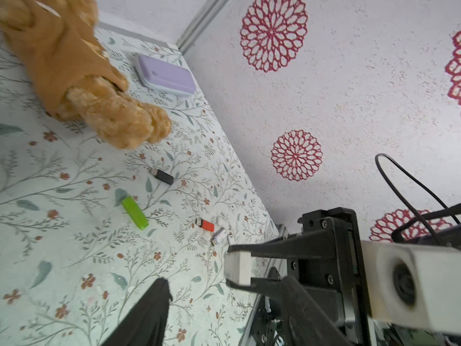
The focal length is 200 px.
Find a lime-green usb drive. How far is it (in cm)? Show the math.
Position in the image: (132, 209)
Endpoints: (125, 197), (145, 227)
Size in the image = √((145 − 125)² + (227 − 197)²) = 36 px
Actual size ≈ 6.0 cm
Distance = focal length × actual size ÷ size in the image = 200 × 6.0 ÷ 36 = 33.3 cm
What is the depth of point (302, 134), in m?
0.686
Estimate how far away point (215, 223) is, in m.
0.500
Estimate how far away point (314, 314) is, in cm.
6.7
